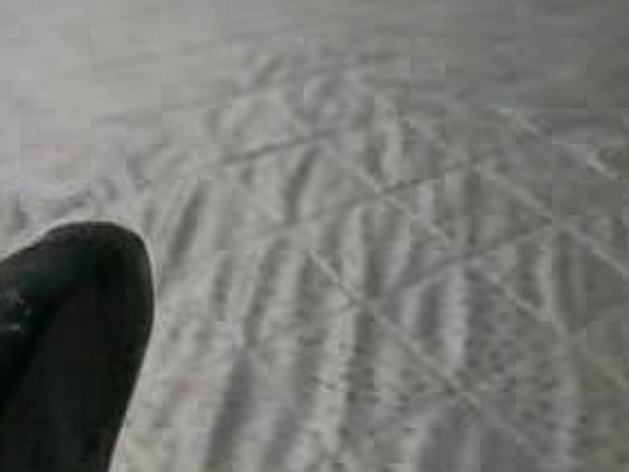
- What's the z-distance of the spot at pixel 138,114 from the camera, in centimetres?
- about 77.2 centimetres
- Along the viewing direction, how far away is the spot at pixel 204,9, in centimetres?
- about 92.8 centimetres
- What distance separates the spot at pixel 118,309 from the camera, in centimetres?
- about 9.5 centimetres
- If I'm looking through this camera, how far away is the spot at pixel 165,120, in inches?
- about 30.2 inches
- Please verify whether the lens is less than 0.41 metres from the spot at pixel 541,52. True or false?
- false
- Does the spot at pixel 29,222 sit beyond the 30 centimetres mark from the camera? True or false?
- true
